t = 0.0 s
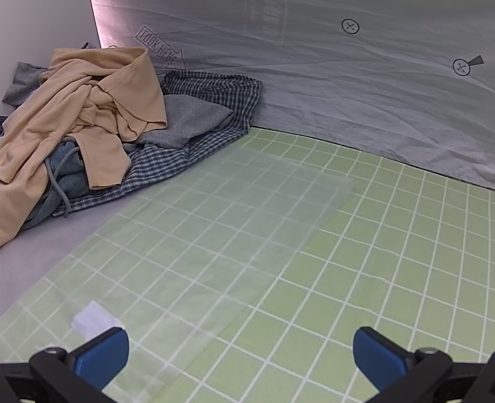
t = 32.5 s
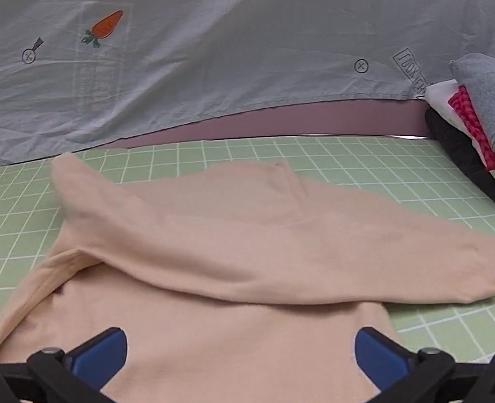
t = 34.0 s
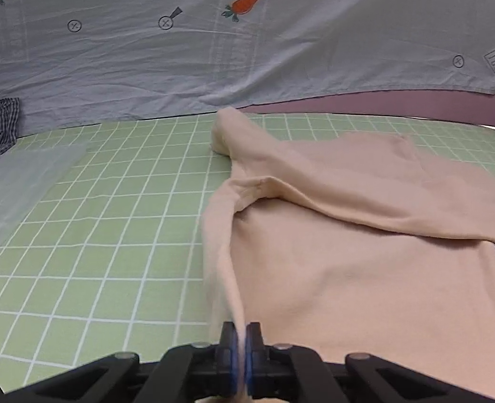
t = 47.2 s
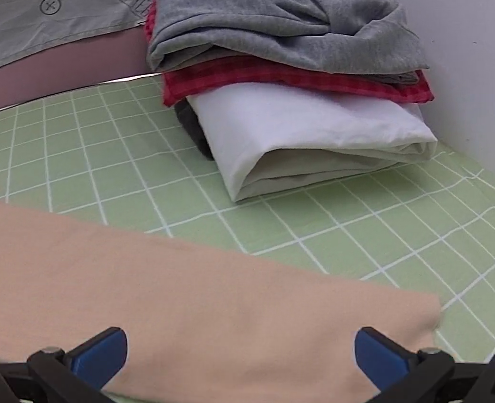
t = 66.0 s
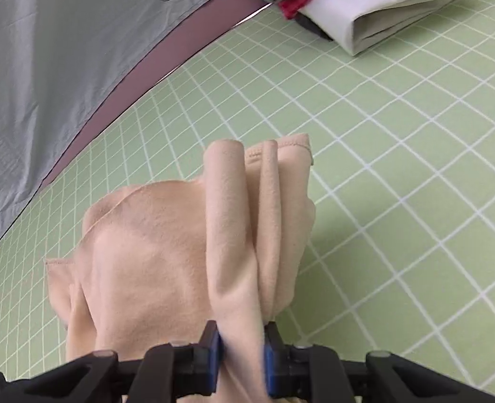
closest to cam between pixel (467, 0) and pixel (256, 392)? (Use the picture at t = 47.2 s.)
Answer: pixel (256, 392)
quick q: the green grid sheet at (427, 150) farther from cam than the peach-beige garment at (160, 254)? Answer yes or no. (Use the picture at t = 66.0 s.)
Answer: yes
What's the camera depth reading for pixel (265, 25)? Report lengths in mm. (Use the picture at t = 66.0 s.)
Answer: around 541 millimetres
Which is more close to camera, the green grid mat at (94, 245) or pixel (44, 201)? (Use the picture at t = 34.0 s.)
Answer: the green grid mat at (94, 245)
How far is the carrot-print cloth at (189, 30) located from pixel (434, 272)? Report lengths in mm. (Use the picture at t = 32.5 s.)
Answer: around 461 millimetres
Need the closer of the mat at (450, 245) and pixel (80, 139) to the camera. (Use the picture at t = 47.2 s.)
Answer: the mat at (450, 245)
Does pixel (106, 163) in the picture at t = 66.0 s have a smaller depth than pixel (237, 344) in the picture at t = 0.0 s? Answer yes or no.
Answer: no
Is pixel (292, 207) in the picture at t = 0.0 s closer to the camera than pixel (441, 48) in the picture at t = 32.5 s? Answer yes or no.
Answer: yes
